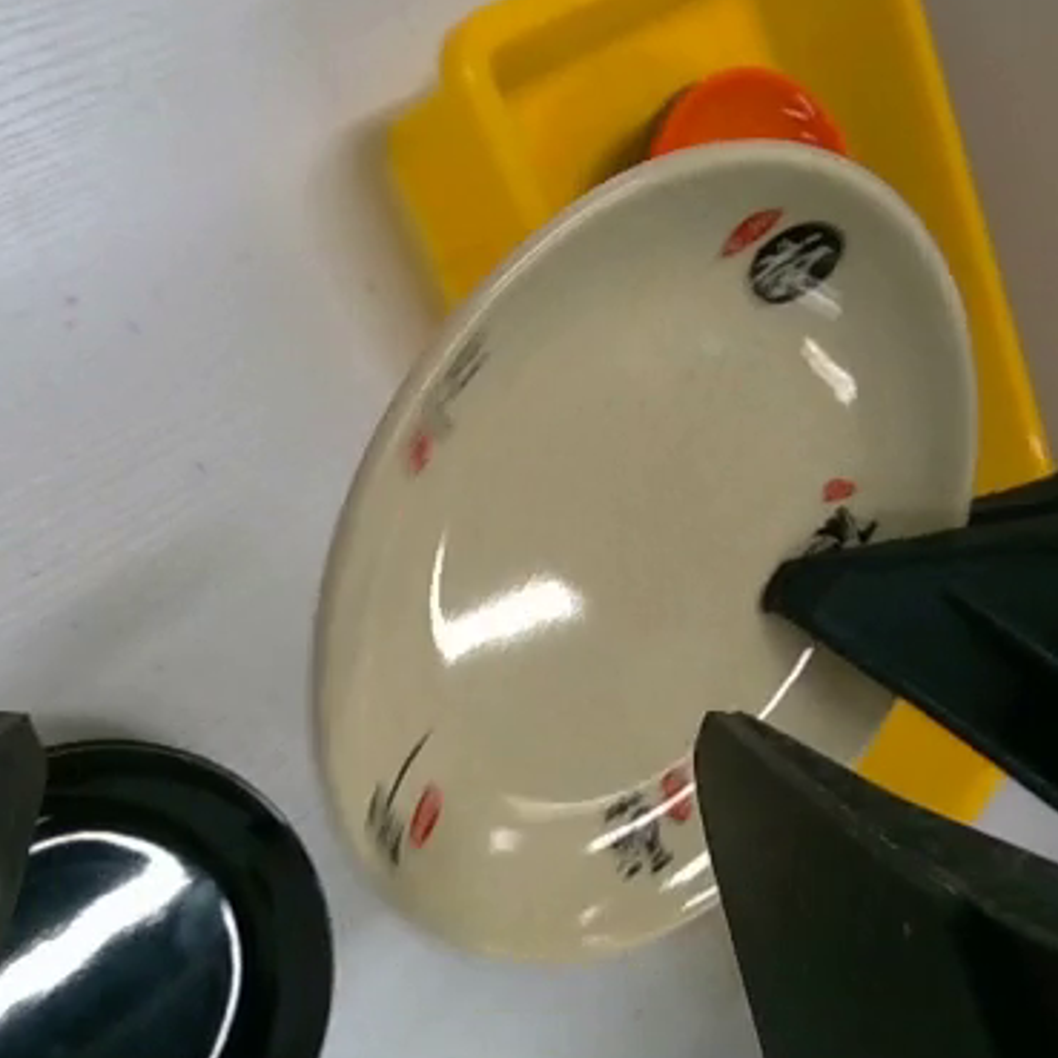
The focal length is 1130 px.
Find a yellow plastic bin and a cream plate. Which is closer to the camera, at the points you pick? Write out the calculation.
Yellow plastic bin: at (560, 73), depth ~ 40.8 cm
Cream plate: at (706, 382), depth ~ 20.1 cm
Depths: 20.1 < 40.8
Closer: cream plate
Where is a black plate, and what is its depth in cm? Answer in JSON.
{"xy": [159, 996], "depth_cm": 32.1}
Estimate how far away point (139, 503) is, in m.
0.321
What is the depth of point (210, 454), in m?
0.334
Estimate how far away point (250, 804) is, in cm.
32.6
